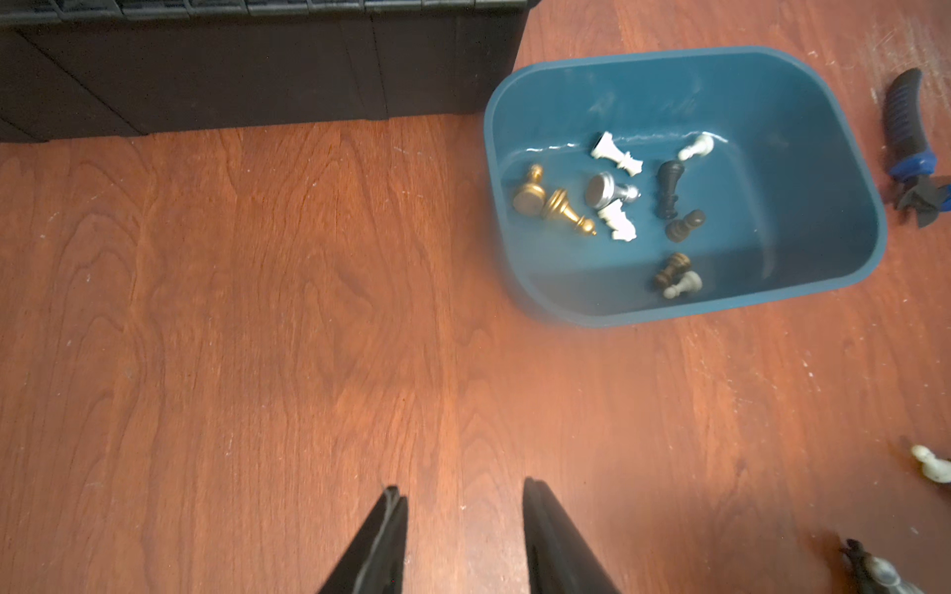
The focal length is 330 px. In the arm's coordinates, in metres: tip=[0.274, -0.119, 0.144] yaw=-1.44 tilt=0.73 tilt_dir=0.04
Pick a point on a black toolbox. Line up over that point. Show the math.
Black toolbox: pixel (258, 68)
Where the gripper would land: (454, 433)
Offset right in the image ≈ -0.128 m
Offset up in the image ≈ 0.211 m
Image right, in the arm's axes = (cos(yaw), sin(yaw)) = (cos(-1.44), sin(-1.44)) = (0.130, -0.991)
Image up, in the arm's axes = (-sin(yaw), cos(yaw)) = (0.991, 0.130)
Move = offset right * image right + offset up * image up = -0.128 * (0.130, -0.991) + 0.211 * (0.991, 0.130) = (0.192, 0.154) m
New position = tip + move = (0.274, -0.119) + (0.192, 0.154) = (0.466, 0.035) m
Distance to move = sqrt(0.192^2 + 0.154^2) = 0.246 m
Lined up before moving (within 0.02 m)? 0.246 >= 0.02, so no
